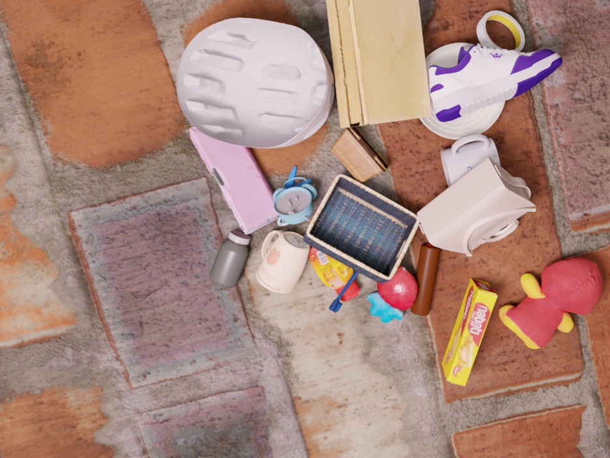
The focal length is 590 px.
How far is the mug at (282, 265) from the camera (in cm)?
117.9
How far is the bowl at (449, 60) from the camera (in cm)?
112.2
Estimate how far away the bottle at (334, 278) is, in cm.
120.1
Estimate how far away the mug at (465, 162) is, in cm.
112.3
